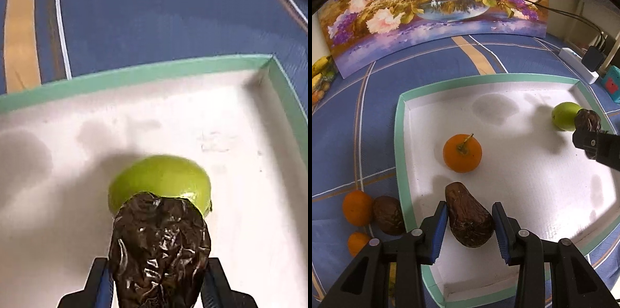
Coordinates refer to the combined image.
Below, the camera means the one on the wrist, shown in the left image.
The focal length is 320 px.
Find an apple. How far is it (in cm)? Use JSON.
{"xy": [155, 176], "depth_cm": 14.2}
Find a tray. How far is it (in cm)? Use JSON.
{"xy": [71, 90], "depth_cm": 17.4}
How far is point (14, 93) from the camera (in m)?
0.166
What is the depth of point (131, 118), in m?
0.190
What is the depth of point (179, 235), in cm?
10.2
